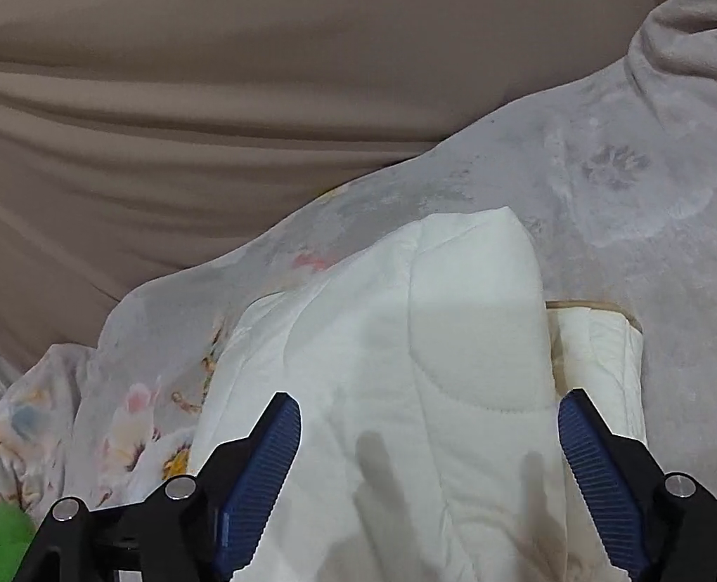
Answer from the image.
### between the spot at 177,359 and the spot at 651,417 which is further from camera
the spot at 177,359

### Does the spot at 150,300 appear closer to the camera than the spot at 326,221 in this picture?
no

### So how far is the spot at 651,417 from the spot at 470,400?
129 mm

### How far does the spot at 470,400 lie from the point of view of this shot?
152 mm

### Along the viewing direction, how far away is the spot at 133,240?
640 mm

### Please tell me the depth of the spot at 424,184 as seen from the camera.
470 mm

